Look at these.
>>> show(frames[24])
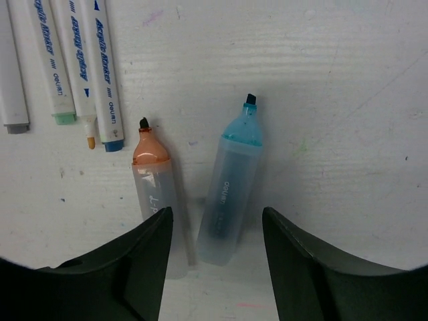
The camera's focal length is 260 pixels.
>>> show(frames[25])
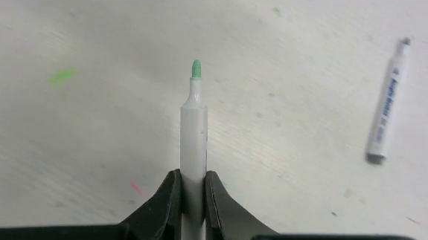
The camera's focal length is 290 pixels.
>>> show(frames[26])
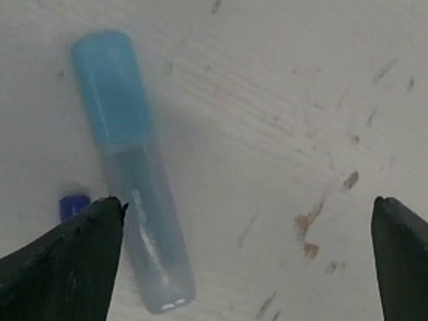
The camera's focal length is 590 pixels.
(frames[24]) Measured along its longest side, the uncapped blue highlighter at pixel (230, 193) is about 10.3 cm.
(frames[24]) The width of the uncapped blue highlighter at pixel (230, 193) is 2.3 cm.
